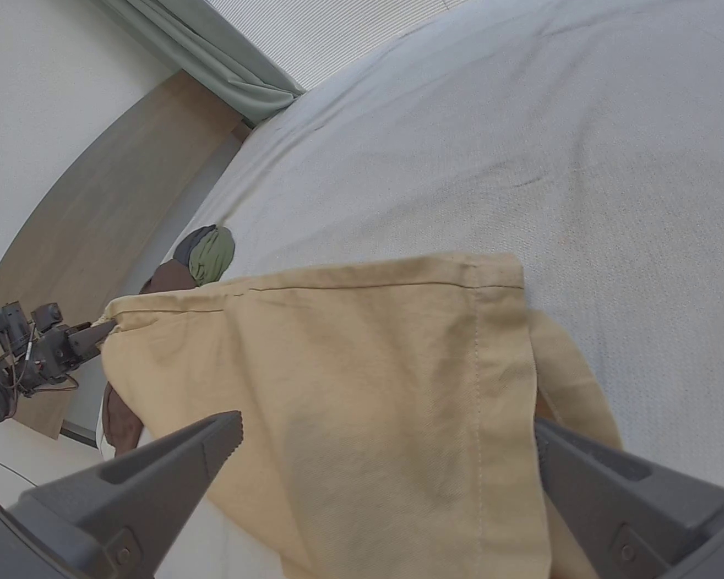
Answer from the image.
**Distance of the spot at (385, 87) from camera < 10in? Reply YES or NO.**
NO

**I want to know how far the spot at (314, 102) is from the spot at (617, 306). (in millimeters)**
About 940mm

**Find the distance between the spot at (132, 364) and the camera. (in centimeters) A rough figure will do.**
About 24cm

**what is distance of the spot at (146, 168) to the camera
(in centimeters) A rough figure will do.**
About 86cm

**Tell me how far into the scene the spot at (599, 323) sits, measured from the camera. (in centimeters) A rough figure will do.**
About 11cm

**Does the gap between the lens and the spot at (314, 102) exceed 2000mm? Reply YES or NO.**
NO

